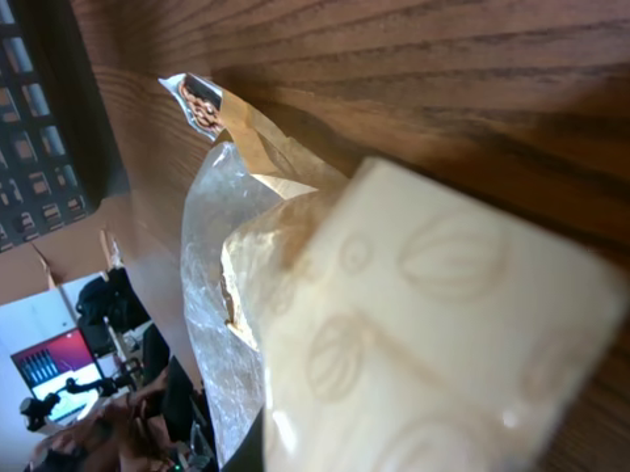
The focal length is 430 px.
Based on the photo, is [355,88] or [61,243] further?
[61,243]

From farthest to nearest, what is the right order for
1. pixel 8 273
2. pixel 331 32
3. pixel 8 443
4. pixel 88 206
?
1. pixel 8 443
2. pixel 8 273
3. pixel 88 206
4. pixel 331 32

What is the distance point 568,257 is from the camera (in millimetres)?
79

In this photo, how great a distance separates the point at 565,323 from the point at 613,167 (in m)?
0.03

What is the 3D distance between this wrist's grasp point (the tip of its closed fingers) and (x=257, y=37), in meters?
0.12

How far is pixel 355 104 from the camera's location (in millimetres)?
116

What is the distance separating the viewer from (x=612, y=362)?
0.08m

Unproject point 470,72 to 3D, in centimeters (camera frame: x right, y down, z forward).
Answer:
(3.1, -3.3, 8.4)

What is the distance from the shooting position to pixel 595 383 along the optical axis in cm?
8.4

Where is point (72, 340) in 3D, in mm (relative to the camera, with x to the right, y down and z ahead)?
(-1489, 643, 2671)

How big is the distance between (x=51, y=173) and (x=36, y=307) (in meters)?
5.06

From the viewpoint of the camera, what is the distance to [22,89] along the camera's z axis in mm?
362

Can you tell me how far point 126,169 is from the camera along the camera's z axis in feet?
1.35

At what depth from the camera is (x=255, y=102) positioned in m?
0.16

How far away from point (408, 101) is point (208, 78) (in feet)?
0.39

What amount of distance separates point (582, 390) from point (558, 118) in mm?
57

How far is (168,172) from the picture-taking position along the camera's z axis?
0.961ft

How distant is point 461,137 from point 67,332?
312.7 centimetres

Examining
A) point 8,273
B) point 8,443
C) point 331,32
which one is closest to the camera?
point 331,32

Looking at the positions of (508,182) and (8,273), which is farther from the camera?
(8,273)

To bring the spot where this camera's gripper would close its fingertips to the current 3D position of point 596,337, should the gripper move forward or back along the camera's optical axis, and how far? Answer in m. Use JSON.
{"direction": "back", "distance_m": 0.017}

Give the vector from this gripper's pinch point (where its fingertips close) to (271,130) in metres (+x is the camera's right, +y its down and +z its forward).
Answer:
(-0.017, -0.067, 0.037)

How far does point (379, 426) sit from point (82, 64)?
1.422 feet

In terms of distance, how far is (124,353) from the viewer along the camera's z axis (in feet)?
8.66

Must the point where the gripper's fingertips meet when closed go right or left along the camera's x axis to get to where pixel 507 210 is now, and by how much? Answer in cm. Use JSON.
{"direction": "right", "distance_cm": 3.6}

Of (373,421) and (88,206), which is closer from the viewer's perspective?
(373,421)

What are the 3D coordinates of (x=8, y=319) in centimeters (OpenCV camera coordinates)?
(-316.0, 86.1, 449.5)
